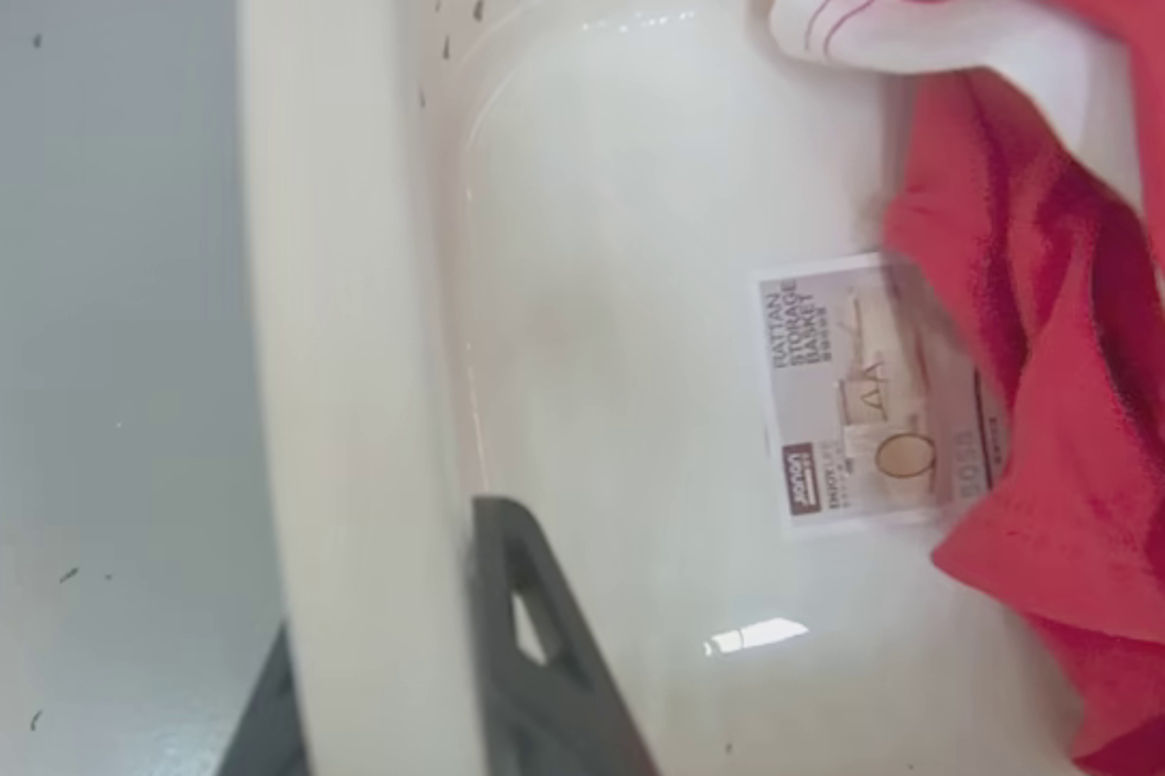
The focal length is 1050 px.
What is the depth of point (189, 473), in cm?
22.2
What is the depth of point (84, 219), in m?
0.221
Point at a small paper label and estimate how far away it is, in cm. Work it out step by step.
Position in the image: (888, 420)
Edges: (872, 258), (897, 517)
Span in pixels = sqrt((897 - 872)**2 + (517 - 258)**2) = 260 px
Real span ~ 5.7 cm
Distance = focal length * real span / span in pixels = 1050 * 5.7 / 260 = 23.0 cm
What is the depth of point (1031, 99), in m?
0.181
